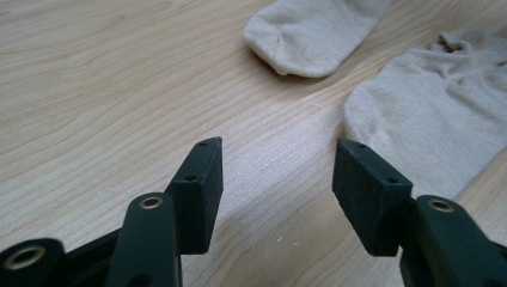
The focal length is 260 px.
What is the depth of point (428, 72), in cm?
18.3
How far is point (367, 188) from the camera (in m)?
0.08
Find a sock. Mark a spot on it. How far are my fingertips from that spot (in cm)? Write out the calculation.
Where the fingertips would meet: pixel (275, 160), depth: about 11.4 cm
Sock: pixel (303, 32), depth: about 19.1 cm
Forward = object depth - fingertip depth = 19.1 - 11.4 = 7.7 cm
Right of the fingertips: about 2.7 cm
Down from the fingertips: about -8.9 cm
Straight-line distance = sqrt(forward^2 + right^2 + down^2) = sqrt(7.7^2 + 2.7^2 + (-8.9)^2) = 12.1 cm
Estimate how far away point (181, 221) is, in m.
0.07
